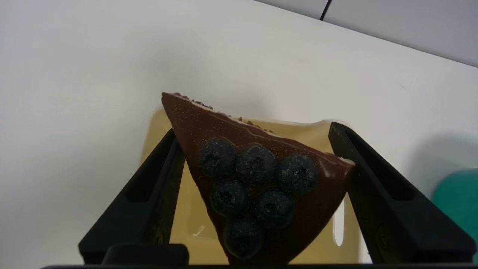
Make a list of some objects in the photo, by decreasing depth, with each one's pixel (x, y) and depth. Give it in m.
- yellow plastic tray: [192, 227], 0.238 m
- teal bowl: [456, 195], 0.218 m

